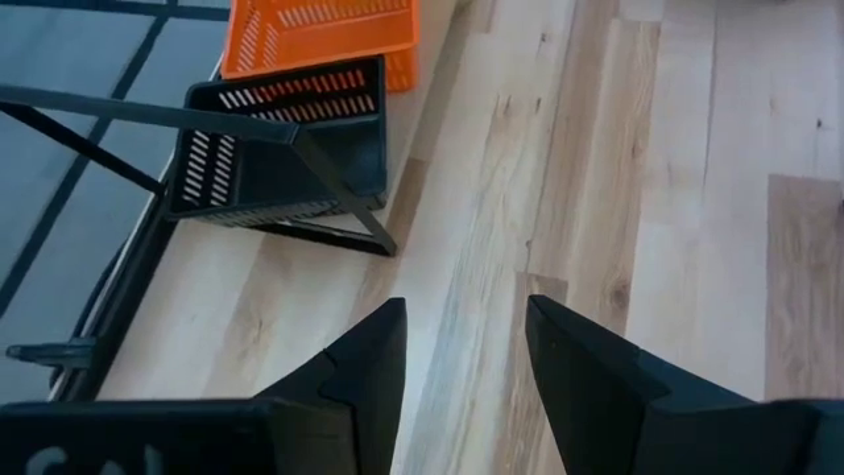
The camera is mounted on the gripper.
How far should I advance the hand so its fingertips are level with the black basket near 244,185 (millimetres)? Approximately 247 mm
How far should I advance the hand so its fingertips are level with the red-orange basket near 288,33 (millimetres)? Approximately 344 mm
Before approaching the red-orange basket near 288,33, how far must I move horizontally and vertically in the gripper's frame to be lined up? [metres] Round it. Left 0.14 m, then up 0.10 m
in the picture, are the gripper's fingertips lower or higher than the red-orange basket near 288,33 Lower
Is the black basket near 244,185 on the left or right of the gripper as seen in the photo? Left
